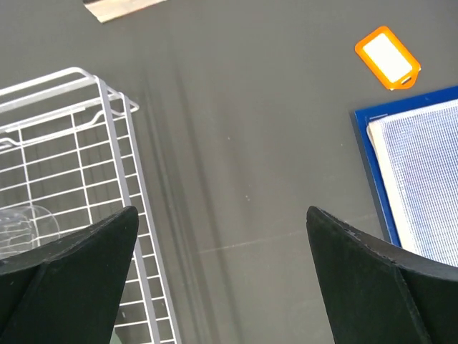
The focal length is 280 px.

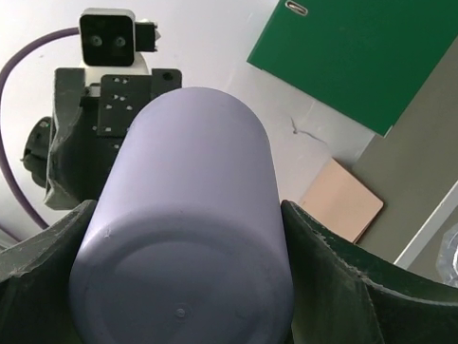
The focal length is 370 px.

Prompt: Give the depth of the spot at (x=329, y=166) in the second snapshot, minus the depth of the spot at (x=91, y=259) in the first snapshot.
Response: 27.5 in

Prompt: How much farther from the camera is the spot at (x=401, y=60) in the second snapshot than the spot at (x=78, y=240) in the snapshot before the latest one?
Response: 21.5 in

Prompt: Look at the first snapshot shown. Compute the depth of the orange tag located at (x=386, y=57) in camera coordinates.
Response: Approx. 14.2 in

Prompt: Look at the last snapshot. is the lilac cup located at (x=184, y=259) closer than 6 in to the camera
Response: Yes

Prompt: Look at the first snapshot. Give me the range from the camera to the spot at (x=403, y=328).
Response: Approx. 2.7 in

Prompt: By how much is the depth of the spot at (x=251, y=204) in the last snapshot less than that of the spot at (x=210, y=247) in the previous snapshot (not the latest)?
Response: 10.9 in

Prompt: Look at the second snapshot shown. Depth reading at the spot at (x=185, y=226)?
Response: Approx. 3.7 in

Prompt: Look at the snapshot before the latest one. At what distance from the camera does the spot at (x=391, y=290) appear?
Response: Approx. 2.9 in

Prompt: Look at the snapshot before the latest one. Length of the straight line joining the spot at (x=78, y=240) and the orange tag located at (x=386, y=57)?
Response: Approx. 16.0 in

